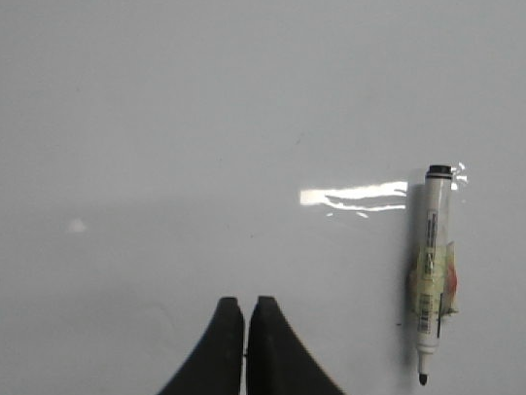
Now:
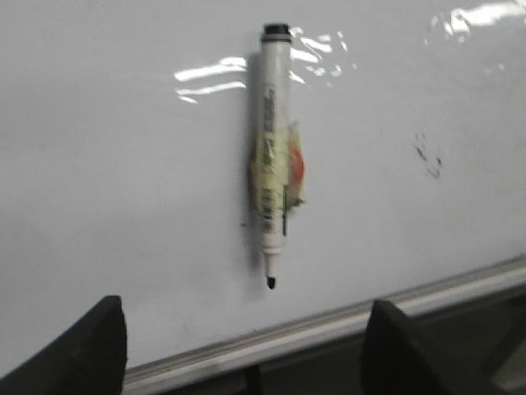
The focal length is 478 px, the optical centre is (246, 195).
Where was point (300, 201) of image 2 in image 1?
[452, 311]
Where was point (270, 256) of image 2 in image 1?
[424, 354]
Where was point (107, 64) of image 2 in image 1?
[305, 186]
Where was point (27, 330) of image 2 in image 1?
hidden
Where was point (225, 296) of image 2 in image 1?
[377, 386]
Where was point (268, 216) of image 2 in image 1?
[425, 318]
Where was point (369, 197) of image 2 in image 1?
[518, 316]
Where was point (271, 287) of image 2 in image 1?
[423, 383]
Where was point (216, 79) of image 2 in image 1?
[385, 200]
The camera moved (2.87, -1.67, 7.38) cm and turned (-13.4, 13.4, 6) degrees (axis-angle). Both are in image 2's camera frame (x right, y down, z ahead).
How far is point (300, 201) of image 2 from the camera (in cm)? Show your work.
In image 1: (452, 311)
Lens distortion: small
Without the rotation = (452, 311) rotated by (13.4, -13.4, -6) degrees = (330, 178)
Shift in x = 330 - 300 = 30 px
Pixels from centre = 330 - 246 = 84 px
Depth = (focal length * move right - pixels from centre * move ahead) / shift = (478 * 2.87 - 84 * 7.38) / 30 = (1371.86 - 619.92) / 30 = 751.94 / 30 = 25.1 cm
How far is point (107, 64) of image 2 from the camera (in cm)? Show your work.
In image 1: (305, 186)
Lens distortion: small
Without the rotation = (305, 186) rotated by (13.4, -13.4, -6) degrees = (185, 71)
Shift in x = 185 - 107 = 78 px
Pixels from centre = 185 - 246 = -61 px
Depth = (focal length * move right - pixels from centre * move ahead) / shift = (478 * 2.87 - (-61) * 7.38) / 78 = (1371.86 - (-450.18)) / 78 = 1822.04 / 78 = 23.4 cm
